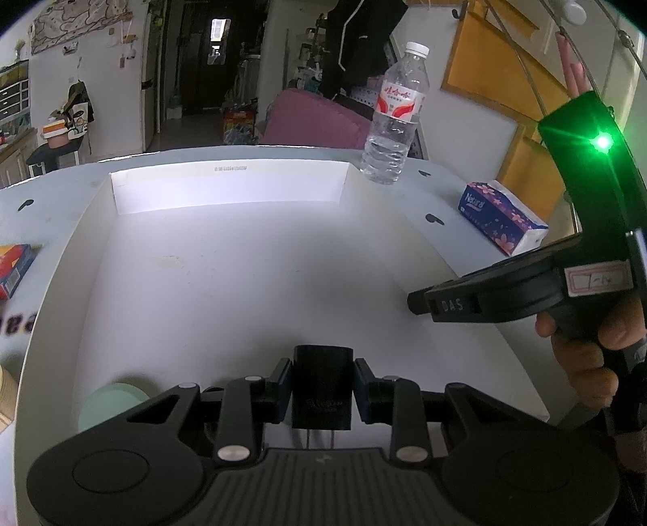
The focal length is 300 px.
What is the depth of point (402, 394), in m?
0.09
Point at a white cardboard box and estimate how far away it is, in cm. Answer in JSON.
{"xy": [227, 190], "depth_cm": 28.8}
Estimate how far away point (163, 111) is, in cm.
269.8
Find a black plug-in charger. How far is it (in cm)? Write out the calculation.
Location: (322, 389)
Endpoints: (320, 429), (324, 345)
Span in pixels = sqrt((324 - 320)^2 + (429 - 345)^2) = 84 px
Real span ≈ 4.0 cm
Distance = focal length * real span / span in pixels = 300 * 4.0 / 84 = 14.3 cm
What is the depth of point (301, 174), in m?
0.30
